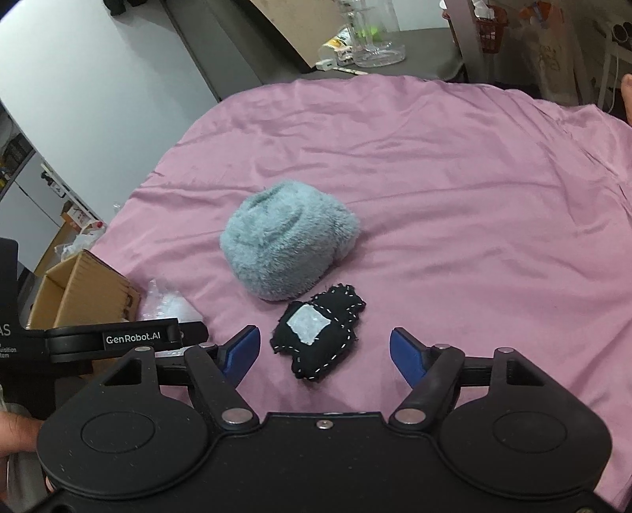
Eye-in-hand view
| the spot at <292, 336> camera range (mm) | 187 |
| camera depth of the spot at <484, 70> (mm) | 473 |
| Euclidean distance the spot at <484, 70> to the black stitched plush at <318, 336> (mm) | 649 |
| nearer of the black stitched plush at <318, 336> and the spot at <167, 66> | black stitched plush at <318, 336> |
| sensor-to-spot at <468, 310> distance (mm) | 180 |
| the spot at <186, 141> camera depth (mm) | 515 |
